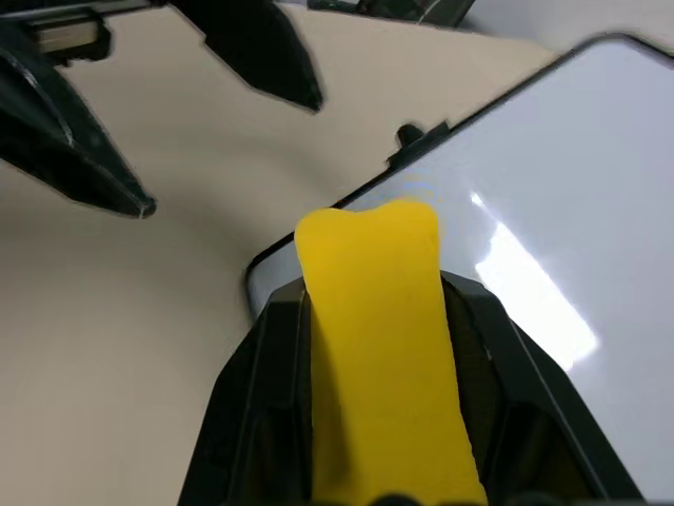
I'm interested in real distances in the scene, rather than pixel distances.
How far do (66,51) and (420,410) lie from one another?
14.1cm

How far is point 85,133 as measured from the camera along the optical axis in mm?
93

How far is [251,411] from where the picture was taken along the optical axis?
0.062 m

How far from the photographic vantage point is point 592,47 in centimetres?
17.1

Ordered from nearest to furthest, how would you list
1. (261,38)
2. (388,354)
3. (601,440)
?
(601,440)
(388,354)
(261,38)

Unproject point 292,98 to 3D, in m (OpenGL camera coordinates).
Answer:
(-0.014, 0.055, -0.149)

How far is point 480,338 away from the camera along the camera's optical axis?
0.073 metres

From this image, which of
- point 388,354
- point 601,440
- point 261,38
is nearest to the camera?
point 601,440

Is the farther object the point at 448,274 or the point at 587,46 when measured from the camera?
the point at 587,46

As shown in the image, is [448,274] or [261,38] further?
[261,38]

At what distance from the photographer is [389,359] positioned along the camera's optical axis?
0.080 m

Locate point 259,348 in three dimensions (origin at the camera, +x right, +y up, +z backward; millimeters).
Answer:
(-13, -17, -74)

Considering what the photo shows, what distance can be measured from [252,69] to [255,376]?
11.8 cm

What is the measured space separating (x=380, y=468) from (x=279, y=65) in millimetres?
127

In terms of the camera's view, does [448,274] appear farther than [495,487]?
Yes

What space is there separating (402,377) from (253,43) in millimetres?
120

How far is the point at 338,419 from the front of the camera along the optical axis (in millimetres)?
78

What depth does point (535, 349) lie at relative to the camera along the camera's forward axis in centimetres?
7.1

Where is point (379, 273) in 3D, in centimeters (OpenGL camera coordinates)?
(1.0, -0.4, -8.8)

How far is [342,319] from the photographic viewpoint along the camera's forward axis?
0.275 ft

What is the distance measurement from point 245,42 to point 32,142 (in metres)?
0.078

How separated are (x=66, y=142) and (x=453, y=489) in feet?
0.341

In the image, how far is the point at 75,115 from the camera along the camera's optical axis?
92mm
